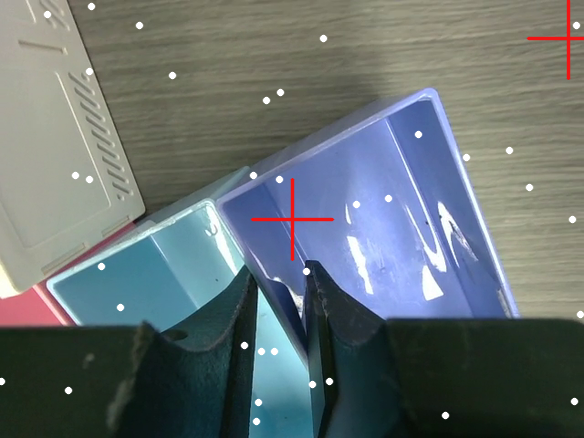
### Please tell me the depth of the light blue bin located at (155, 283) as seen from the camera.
188 mm.

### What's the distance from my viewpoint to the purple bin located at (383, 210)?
183 mm.

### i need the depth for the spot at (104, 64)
174 mm.

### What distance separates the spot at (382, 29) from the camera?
158 mm.

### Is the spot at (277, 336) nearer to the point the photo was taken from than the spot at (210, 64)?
No.

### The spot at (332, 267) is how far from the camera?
194 mm.

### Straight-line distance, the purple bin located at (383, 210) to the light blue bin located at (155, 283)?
125 mm.

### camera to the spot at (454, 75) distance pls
161 mm.

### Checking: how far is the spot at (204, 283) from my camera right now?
202 mm.

